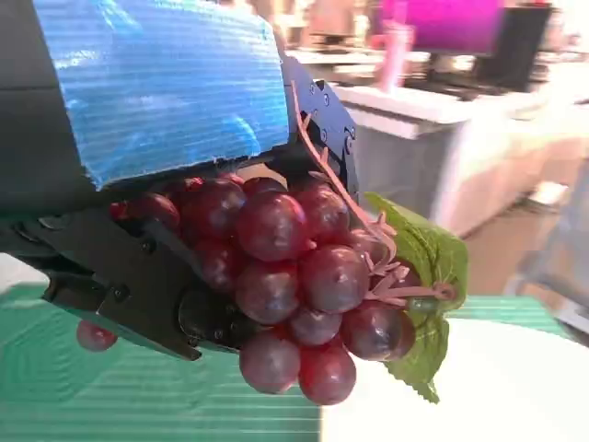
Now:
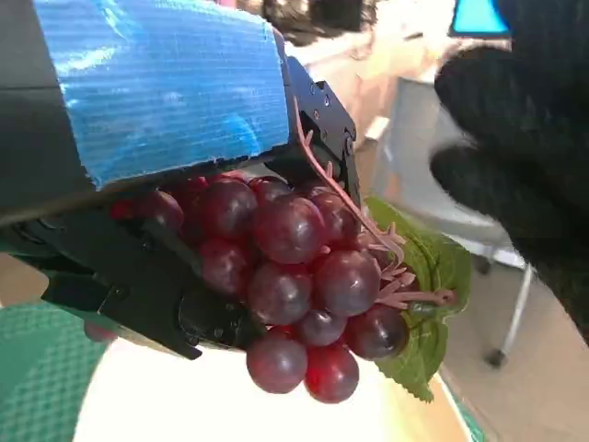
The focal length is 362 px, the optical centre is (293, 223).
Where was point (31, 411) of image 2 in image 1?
[235, 386]
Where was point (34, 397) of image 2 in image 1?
[236, 374]
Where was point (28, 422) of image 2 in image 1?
[234, 395]
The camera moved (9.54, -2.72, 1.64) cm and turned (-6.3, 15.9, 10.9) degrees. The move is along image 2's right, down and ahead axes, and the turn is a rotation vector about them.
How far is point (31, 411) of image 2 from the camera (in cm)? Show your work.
Match in image 1: (235, 386)
Lens distortion: small
With the camera's turn undone = (235, 386) rotated by (6.3, -15.9, -10.9) degrees = (161, 368)
Disparity in x = 161 - 31 = 130 px
Pixels from centre = 161 - 293 = -132 px
Depth = (focal length · move right - pixels from centre · move ahead) / disparity = (362 · 9.54 - (-132) · 1.64) / 130 = (3453.48 - (-216.48)) / 130 = 3669.96 / 130 = 28.2 cm
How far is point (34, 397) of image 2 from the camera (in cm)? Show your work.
Match in image 1: (236, 374)
Lens distortion: small
With the camera's turn undone = (236, 374) rotated by (6.3, -15.9, -10.9) degrees = (159, 356)
Disparity in x = 159 - 34 = 125 px
Pixels from centre = 159 - 293 = -134 px
Depth = (focal length · move right - pixels from centre · move ahead) / disparity = (362 · 9.54 - (-134) · 1.64) / 125 = (3453.48 - (-219.76)) / 125 = 3673.24 / 125 = 29.4 cm
